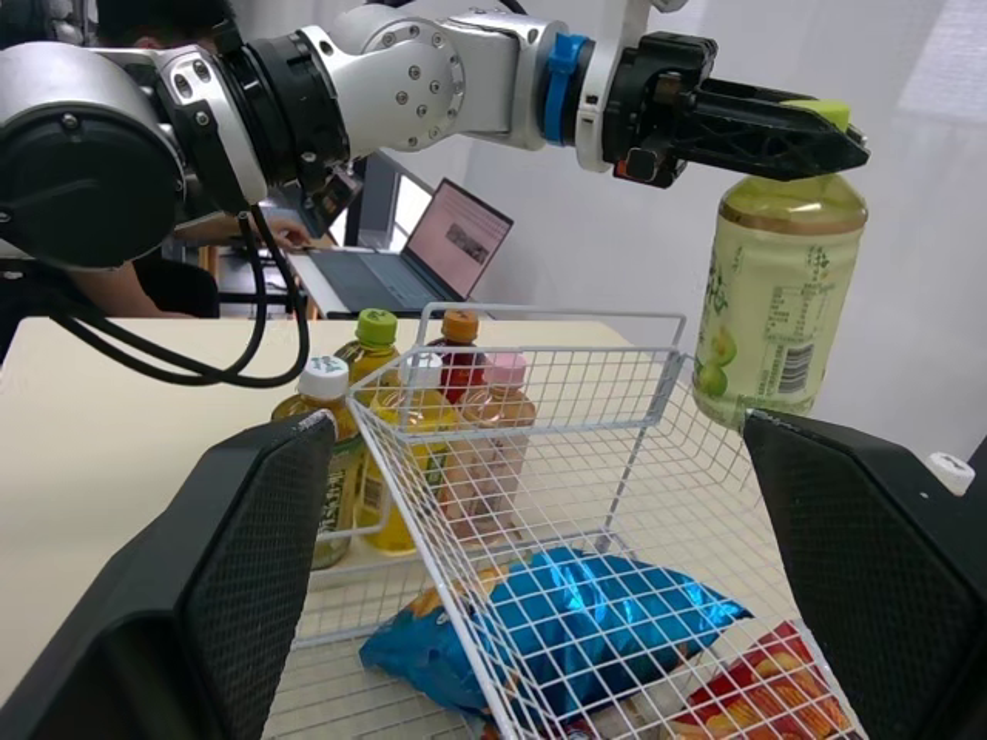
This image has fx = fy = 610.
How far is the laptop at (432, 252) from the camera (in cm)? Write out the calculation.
True span ~ 31.0 cm
Endpoints: (343, 302), (500, 214)
Apparent span = sqrt((500 - 343)**2 + (302 - 214)**2) = 180 px
Distance from the camera = focal length * true span / apparent span = 610 * 31.0 / 180 = 105.1 cm
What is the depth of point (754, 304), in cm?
24.8
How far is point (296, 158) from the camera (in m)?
0.257
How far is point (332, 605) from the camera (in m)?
0.390
